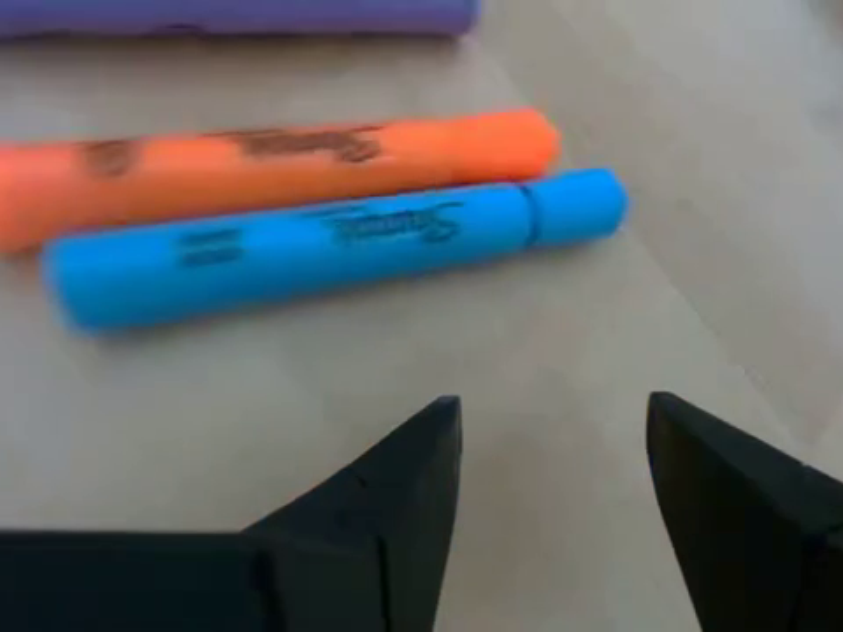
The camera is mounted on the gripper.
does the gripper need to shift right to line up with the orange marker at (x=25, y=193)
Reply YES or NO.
NO.
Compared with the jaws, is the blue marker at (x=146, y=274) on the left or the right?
left
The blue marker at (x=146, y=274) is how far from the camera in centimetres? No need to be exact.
10
